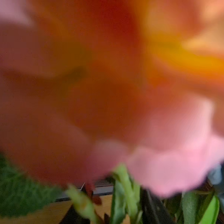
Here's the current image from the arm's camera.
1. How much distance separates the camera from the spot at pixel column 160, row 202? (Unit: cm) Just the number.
6.8
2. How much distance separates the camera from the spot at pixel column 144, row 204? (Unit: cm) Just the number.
7.3
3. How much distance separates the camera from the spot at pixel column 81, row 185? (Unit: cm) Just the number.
6.3
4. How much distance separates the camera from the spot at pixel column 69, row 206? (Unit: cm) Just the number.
31.6
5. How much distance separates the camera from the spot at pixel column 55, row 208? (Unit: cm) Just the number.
29.9
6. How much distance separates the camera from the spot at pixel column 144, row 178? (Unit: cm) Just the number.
6.0
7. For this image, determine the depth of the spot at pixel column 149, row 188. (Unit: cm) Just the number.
6.3
